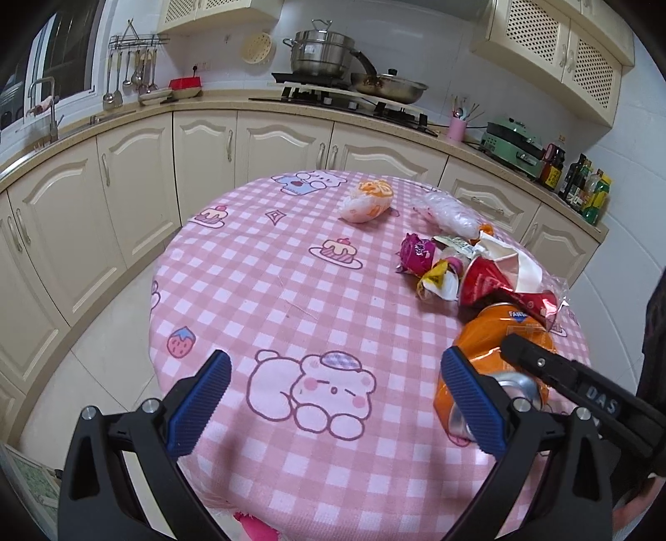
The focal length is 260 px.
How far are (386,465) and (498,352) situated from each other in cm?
11.1

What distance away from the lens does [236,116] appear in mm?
819

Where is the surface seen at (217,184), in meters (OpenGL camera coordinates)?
(-0.537, 0.429, -1.035)

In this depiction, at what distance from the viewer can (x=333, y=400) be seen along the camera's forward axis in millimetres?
147

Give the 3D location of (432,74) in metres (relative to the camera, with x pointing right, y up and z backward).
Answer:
(0.496, 1.038, -0.927)

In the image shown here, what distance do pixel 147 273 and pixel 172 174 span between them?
20.79 inches

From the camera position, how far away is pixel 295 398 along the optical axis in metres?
0.14

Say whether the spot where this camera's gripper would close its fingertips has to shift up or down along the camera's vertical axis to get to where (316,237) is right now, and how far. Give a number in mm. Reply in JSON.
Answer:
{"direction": "up", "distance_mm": 79}

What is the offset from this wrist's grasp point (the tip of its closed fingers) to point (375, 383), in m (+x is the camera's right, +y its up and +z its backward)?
(0.027, -0.035, -0.030)

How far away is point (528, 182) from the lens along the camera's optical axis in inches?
26.51

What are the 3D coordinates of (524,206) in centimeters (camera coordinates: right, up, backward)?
(69.8, 26.5, -72.9)

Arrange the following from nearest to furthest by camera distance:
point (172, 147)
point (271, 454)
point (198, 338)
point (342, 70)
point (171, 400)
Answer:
point (171, 400) → point (271, 454) → point (198, 338) → point (342, 70) → point (172, 147)

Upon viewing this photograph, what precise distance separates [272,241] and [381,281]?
0.12 meters

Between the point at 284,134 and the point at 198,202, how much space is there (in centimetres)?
60.1

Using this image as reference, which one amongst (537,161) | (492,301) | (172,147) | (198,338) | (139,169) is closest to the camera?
(198,338)

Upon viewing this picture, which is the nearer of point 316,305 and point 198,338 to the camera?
point 198,338

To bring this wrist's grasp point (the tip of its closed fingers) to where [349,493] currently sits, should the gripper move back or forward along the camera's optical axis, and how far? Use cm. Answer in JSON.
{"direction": "back", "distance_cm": 2.8}

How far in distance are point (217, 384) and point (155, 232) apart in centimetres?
136.0

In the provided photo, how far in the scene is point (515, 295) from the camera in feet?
0.57

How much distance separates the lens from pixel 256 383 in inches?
5.71

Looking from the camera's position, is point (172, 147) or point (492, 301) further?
point (172, 147)

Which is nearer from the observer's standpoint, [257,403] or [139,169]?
[257,403]

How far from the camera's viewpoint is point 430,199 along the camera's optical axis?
0.33 meters

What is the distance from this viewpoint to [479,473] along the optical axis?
113 millimetres

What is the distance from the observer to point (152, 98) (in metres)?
0.94

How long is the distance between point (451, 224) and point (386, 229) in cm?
8.6

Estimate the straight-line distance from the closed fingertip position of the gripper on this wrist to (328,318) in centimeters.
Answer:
6.7
